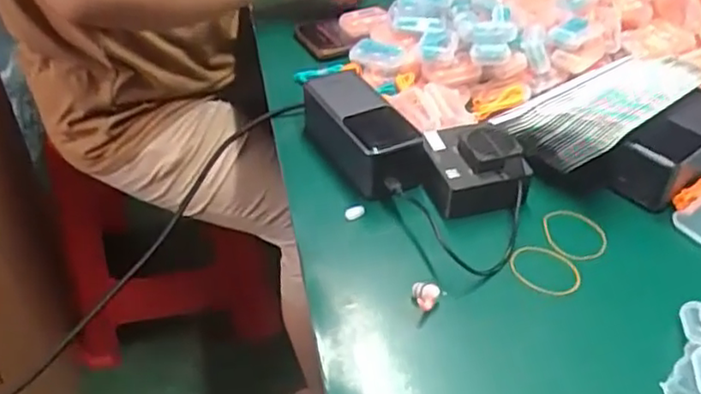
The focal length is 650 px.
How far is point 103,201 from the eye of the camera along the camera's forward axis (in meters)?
1.512

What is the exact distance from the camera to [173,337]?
1.212m

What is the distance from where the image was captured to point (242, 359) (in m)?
1.195

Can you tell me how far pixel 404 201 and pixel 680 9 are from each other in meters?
0.416

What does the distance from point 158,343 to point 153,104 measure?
532mm

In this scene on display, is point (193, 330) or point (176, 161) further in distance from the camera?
point (193, 330)

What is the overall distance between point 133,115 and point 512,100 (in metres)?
0.498

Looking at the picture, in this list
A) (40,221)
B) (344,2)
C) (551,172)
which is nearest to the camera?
(551,172)

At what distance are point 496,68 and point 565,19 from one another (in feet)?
0.382

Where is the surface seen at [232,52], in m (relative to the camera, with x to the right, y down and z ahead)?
(-0.166, -0.204, 0.912)

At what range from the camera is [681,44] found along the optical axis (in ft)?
2.208

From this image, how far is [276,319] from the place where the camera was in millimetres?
1167

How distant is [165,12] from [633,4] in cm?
49.6

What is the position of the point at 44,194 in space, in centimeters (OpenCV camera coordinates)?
(-68.7, -0.7, 144.8)

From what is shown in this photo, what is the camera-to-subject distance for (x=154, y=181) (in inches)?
35.07

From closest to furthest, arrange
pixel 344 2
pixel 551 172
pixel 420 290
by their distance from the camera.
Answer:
pixel 420 290
pixel 551 172
pixel 344 2

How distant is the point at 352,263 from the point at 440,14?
1.054 ft

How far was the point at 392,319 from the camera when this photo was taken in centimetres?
43.9

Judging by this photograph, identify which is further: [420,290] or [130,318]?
[130,318]

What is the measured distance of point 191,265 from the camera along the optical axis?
112.2 cm

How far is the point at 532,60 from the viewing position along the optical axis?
24.67 inches

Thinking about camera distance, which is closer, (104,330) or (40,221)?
(104,330)

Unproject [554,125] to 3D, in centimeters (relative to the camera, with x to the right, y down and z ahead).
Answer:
(16.4, -5.7, 51.8)
